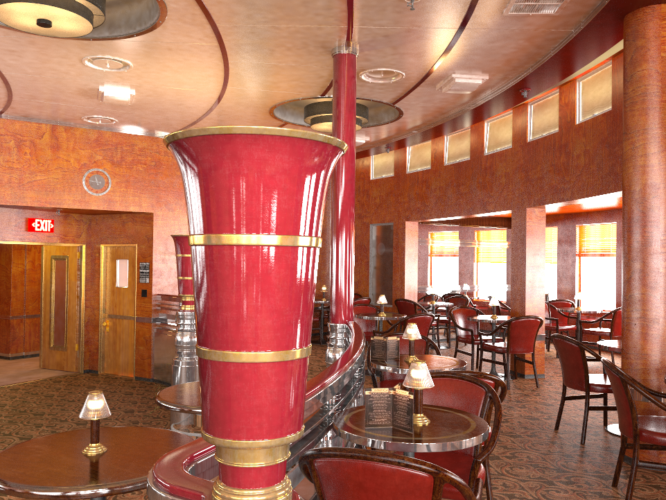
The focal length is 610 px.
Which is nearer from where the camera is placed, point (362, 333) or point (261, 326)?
point (261, 326)

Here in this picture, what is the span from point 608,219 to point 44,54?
8.28m

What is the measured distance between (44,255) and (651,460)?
901 centimetres

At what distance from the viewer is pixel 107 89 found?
6677 millimetres

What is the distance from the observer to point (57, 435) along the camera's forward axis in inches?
111

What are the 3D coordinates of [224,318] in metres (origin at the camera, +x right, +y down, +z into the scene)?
(-0.21, 0.13, 1.20)

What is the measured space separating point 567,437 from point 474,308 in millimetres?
3289

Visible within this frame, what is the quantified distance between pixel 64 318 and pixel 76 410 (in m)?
2.93

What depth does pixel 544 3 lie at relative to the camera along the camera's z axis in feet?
14.1

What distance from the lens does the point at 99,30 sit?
509cm

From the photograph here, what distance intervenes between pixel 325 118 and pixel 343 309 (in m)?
2.99

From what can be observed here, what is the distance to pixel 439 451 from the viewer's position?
2.24 metres

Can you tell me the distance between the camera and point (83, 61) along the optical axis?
225 inches

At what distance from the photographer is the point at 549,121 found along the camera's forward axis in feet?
23.0

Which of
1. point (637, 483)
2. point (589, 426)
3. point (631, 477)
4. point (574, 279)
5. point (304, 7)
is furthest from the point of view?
point (574, 279)

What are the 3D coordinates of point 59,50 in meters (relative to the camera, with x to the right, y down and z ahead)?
(-2.41, -1.76, 5.44)

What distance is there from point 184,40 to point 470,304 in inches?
296

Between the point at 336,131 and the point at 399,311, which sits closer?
the point at 336,131

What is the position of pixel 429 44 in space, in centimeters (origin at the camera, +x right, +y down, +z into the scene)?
(81, -172, 516)

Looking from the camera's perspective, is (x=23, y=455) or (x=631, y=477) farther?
(x=631, y=477)

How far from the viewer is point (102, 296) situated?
9.51 meters

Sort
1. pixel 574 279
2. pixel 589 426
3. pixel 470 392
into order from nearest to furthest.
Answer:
pixel 470 392, pixel 589 426, pixel 574 279

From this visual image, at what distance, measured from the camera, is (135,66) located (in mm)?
5883
